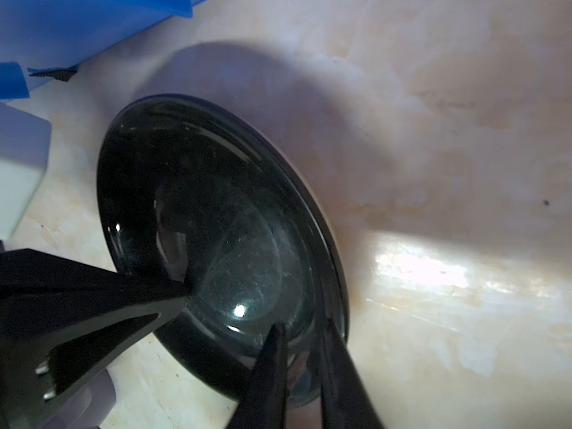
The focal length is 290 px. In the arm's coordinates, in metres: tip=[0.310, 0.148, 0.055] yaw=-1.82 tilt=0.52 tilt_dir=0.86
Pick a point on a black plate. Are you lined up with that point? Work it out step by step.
Black plate: at (210, 216)
Going straight down, the gripper lands at: (328, 293)
Gap right in the image ≈ -0.067 m
Gap up in the image ≈ 0.015 m
Image right, in the arm's axes = (cos(yaw), sin(yaw)) = (cos(-1.82), sin(-1.82)) = (-0.247, -0.969)
Image up, in the arm's axes = (-sin(yaw), cos(yaw)) = (0.969, -0.247)
Move = gap right × image right + gap up × image up = -0.067 × (-0.247, -0.969) + 0.015 × (0.969, -0.247) = (0.031, 0.061) m
Goal = tip + move = (0.310, 0.148) + (0.031, 0.061) = (0.341, 0.209) m
Length of the move = √(0.031² + 0.061²) = 0.068 m
Lined up (within 0.02 m)? 0.068 ≥ 0.02, so no
